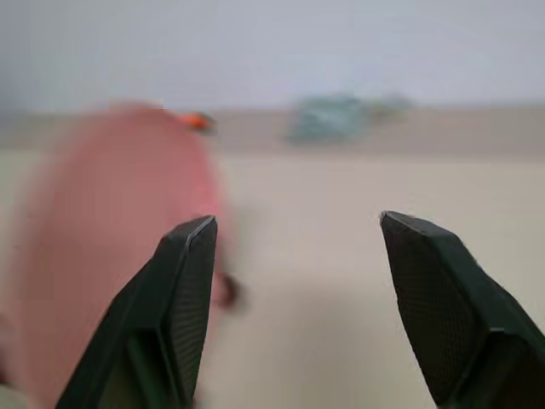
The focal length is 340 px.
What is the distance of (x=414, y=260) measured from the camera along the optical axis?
7.9 centimetres

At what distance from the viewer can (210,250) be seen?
0.298ft

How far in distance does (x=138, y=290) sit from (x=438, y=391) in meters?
0.065

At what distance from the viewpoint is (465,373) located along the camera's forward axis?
0.062 meters

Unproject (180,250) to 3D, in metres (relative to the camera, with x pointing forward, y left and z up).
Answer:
(0.071, 0.019, -0.010)

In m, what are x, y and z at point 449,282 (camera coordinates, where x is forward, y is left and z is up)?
(0.065, -0.035, -0.015)

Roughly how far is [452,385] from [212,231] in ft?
0.214

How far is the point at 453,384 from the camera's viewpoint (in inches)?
2.56

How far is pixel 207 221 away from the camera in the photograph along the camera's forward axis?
9.0cm

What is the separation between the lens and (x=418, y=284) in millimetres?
77

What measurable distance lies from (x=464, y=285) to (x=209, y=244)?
59mm

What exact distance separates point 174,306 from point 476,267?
0.060 meters

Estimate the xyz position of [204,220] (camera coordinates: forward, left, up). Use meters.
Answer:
(0.090, 0.017, -0.004)

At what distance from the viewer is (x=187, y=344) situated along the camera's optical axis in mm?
69

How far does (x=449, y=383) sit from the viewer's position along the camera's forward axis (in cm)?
6.6

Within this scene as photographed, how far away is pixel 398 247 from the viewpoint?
8.9 cm
